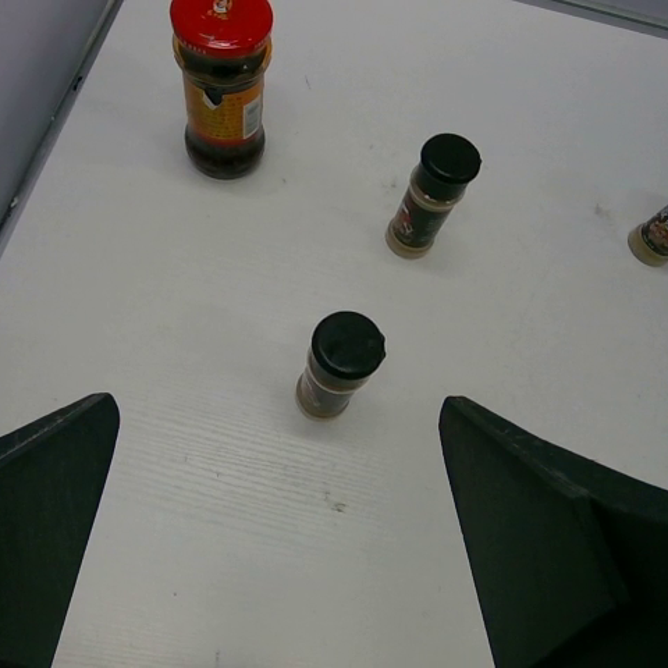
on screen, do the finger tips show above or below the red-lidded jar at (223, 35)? below
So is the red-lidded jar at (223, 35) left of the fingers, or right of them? left
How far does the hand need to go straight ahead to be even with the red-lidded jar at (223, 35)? 28.2 centimeters
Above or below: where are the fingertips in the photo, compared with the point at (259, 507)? above
